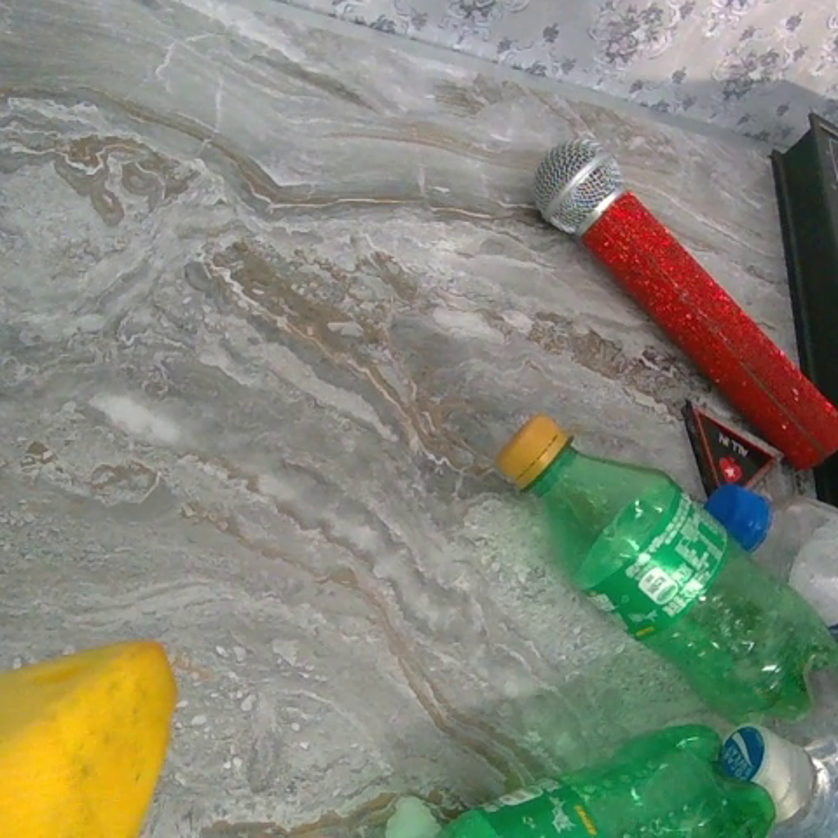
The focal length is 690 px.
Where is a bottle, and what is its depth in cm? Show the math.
Location: (638, 545)
Endpoints: (517, 435), (810, 704)
Size in the image = sqrt((810 - 517)^2 + (704 - 435)^2) = 398 px
True size ≈ 15.9 cm
Distance = focal length * true size / size in the image = 690 * 15.9 / 398 = 27.6 cm
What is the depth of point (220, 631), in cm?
23.9
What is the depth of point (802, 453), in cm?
38.4
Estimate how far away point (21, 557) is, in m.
0.223
